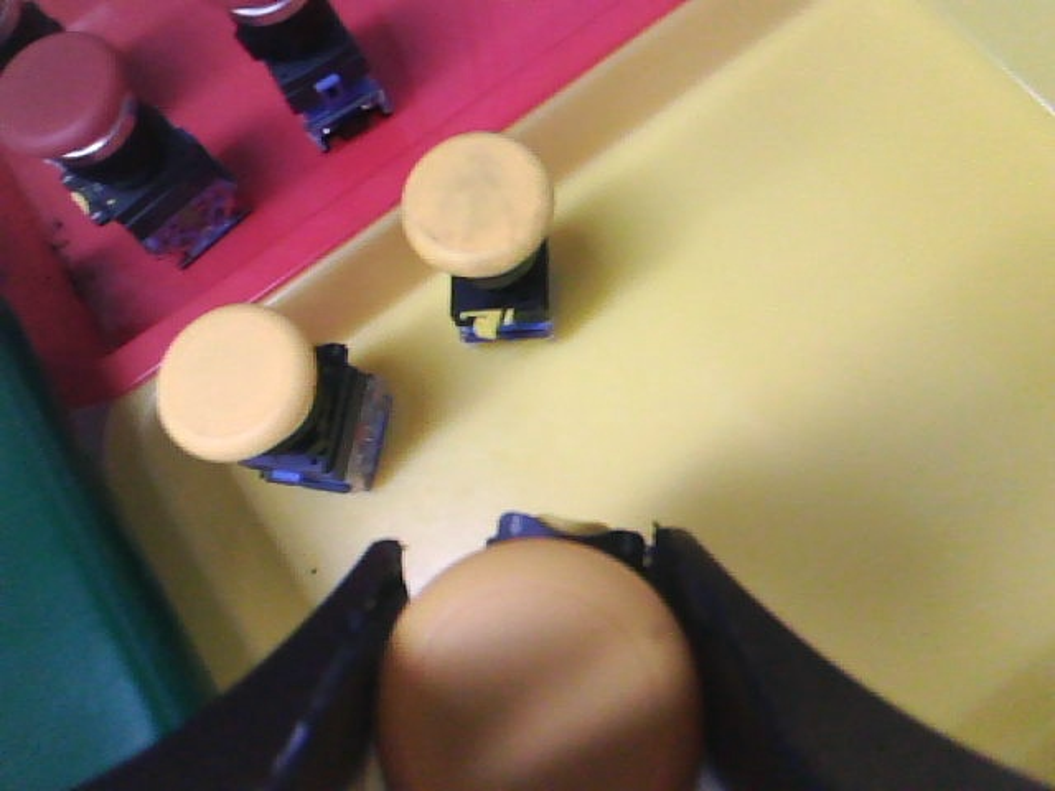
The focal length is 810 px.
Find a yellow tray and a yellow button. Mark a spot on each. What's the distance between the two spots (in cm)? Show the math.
Yellow tray: pixel (797, 369), depth: about 25.4 cm
Yellow button: pixel (236, 378), depth: about 19.2 cm
Offset across the image: about 15.3 cm
Depth offset = 25.4 - 19.2 = 6.2 cm
Distance = sqrt(offset across the image^2 + depth offset^2) = sqrt(15.3^2 + 6.2^2) = 16.5 cm
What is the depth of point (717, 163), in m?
0.28
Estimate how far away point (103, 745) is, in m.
0.18
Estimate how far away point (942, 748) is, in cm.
6.4
